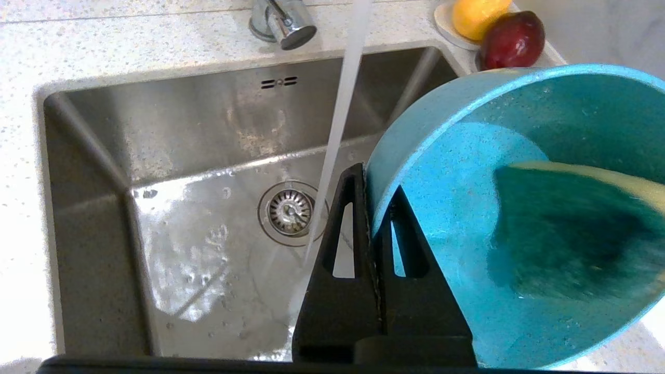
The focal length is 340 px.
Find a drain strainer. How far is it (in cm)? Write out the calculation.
Position in the image: (287, 203)
Opposite edges: (279, 242), (293, 180)
Size in pixels = sqrt((293 - 279)^2 + (242 - 180)^2) = 64 px
True size ≈ 11.0 cm
Distance = focal length * true size / size in pixels = 340 * 11.0 / 64 = 58.4 cm
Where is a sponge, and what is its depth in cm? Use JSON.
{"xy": [580, 230], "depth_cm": 15.2}
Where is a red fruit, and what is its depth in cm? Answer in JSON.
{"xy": [513, 40], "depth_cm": 40.7}
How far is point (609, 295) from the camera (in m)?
0.147
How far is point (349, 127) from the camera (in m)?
0.591
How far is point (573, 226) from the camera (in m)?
0.154
